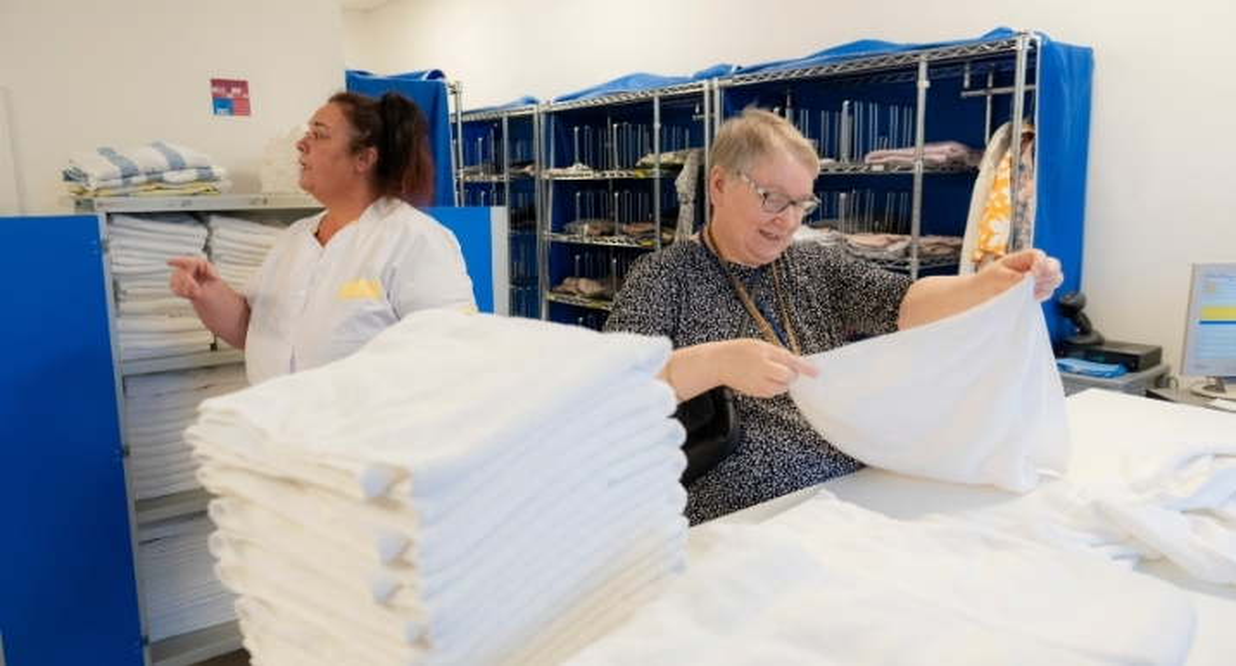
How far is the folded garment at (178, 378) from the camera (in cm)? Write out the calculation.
Edges: (124, 386), (246, 375)
Actual span: about 33.9 cm
Span in pixels = sqrt((246 - 124)^2 + (386 - 375)^2) = 122 px
Focal length: about 890 px
Distance = focal length * actual span / span in pixels = 890 * 33.9 / 122 = 247.3 cm
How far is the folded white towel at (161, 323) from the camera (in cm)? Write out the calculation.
Edges: (116, 323), (203, 323)
Actual span: about 23.1 cm
Span in pixels = 203 - 116 = 87 px
Distance = focal length * actual span / span in pixels = 890 * 23.1 / 87 = 236.3 cm
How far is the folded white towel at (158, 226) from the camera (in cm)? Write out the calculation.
Edges: (108, 216), (208, 232)
Actual span: about 27.1 cm
Span in pixels = sqrt((208 - 108)^2 + (232 - 216)^2) = 101 px
Distance = focal length * actual span / span in pixels = 890 * 27.1 / 101 = 238.8 cm
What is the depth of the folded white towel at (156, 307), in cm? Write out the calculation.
Edges: (117, 306), (192, 306)
Actual span: about 20.1 cm
Span in pixels = 192 - 117 = 75 px
Distance = focal length * actual span / span in pixels = 890 * 20.1 / 75 = 238.5 cm
